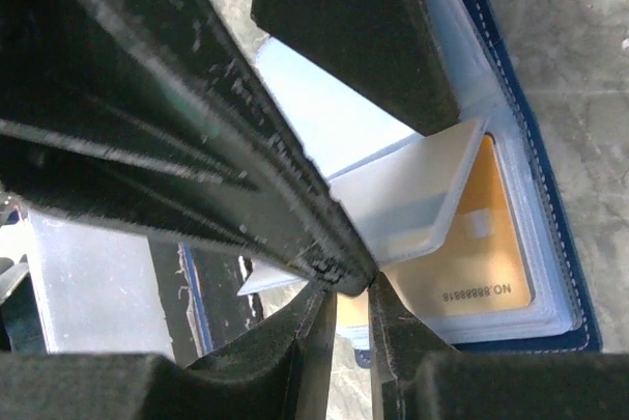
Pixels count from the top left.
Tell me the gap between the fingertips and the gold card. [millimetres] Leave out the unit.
38
